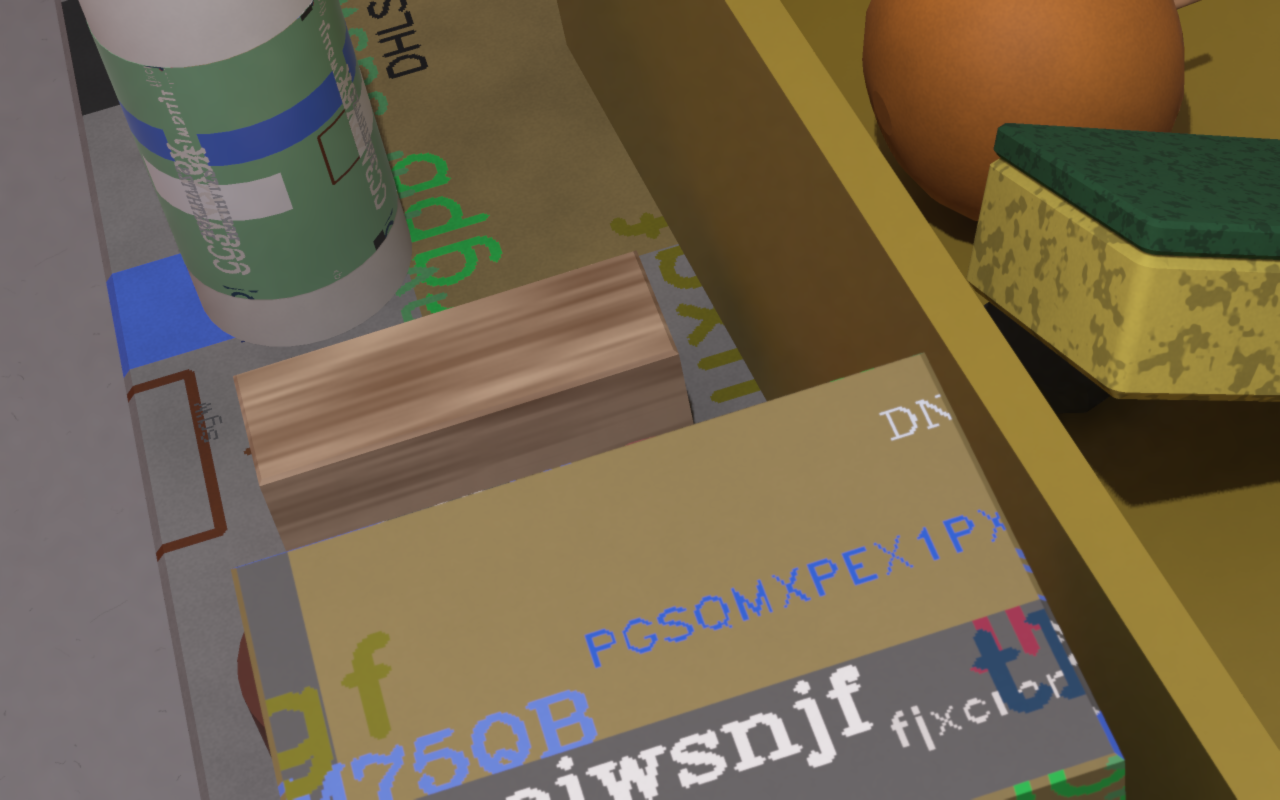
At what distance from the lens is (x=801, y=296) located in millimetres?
459

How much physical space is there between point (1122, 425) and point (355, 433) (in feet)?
0.490

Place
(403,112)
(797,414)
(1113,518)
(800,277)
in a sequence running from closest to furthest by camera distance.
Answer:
(797,414) < (1113,518) < (800,277) < (403,112)

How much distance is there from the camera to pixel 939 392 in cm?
31.9

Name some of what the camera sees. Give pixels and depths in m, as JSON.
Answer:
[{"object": "block", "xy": [462, 400], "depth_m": 0.505}]

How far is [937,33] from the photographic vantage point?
50.5 centimetres

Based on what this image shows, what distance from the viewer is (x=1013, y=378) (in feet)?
1.206

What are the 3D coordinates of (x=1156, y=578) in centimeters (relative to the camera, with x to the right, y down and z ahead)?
(6.8, 2.3, 34.1)

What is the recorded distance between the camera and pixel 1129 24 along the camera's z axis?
0.502 meters

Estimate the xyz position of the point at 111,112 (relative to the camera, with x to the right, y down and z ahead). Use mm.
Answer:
(-126, -69, 621)

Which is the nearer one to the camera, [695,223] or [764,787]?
[764,787]

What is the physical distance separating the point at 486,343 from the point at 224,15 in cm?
8.1

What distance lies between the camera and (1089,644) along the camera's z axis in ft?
1.176

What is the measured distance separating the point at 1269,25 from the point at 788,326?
163 mm

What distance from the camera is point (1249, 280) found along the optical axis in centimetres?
44.1

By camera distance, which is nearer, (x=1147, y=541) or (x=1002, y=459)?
(x=1002, y=459)

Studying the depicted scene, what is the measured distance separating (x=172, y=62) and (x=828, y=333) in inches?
5.64

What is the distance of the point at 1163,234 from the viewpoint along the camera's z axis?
431 millimetres
